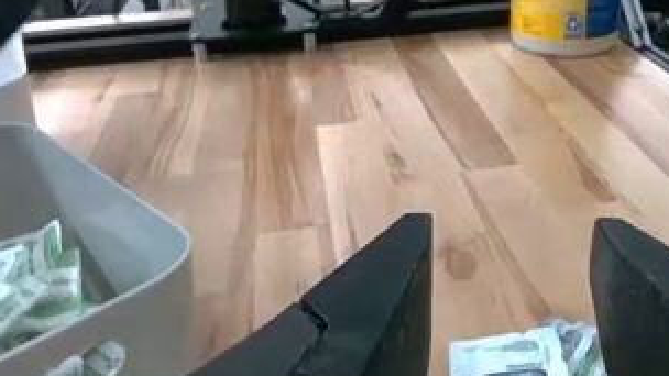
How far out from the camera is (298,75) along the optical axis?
64.6 centimetres

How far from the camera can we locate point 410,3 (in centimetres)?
70.6

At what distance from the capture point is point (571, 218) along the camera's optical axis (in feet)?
1.282

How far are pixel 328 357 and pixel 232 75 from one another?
61.6 centimetres

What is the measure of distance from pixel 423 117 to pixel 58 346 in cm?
34.1

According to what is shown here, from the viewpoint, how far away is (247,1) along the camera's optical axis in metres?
0.710

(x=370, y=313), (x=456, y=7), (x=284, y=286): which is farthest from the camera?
(x=456, y=7)

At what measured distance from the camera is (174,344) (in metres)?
0.283

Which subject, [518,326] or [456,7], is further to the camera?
[456,7]

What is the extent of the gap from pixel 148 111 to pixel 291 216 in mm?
229

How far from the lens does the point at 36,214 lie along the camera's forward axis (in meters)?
0.410

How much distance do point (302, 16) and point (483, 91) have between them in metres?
0.238

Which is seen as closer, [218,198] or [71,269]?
[71,269]

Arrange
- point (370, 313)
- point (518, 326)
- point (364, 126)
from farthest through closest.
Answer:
point (364, 126) → point (518, 326) → point (370, 313)

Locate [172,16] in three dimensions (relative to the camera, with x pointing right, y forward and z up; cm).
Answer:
(-16.7, 78.1, 18.2)

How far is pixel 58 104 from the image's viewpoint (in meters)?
0.649

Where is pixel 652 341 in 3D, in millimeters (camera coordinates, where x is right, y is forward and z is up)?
(37, 80, -18)

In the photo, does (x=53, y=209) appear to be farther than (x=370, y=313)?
Yes

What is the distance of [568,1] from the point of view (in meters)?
0.585

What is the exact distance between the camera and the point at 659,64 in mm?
570

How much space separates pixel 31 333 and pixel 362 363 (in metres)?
0.273

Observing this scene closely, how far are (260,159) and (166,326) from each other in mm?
243

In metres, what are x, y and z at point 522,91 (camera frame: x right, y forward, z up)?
(0.152, 0.557, 0.078)
